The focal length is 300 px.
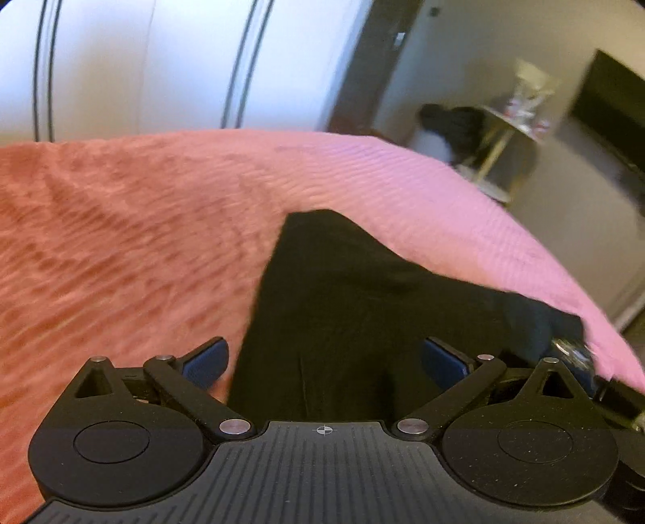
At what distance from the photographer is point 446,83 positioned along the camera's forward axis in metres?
1.738

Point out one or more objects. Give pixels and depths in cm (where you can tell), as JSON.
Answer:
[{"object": "pink ribbed bedspread", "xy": [121, 226], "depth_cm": 26.3}, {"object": "dark screen", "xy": [613, 93]}, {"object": "white wardrobe", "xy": [141, 61], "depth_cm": 75.3}]

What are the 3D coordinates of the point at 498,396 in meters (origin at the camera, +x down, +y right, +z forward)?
(0.041, 0.059, 0.084)

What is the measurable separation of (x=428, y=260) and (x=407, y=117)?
2142 millimetres

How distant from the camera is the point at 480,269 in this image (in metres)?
0.395

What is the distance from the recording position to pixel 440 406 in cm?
7.1

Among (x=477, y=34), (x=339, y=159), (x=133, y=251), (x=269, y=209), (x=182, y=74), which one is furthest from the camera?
(x=477, y=34)

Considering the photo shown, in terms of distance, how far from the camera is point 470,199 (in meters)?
0.599

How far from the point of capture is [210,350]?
0.129m

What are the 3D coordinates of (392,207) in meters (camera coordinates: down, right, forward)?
(-0.099, 0.104, 0.446)

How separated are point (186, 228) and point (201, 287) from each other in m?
0.085

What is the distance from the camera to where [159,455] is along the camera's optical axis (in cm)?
4.8

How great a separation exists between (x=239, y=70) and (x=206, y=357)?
50.20 inches

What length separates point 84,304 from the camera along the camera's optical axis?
19.6 cm

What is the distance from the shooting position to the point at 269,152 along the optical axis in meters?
0.458

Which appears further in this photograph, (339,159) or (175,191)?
(339,159)

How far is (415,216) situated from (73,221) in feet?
1.519

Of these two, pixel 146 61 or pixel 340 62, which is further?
pixel 340 62
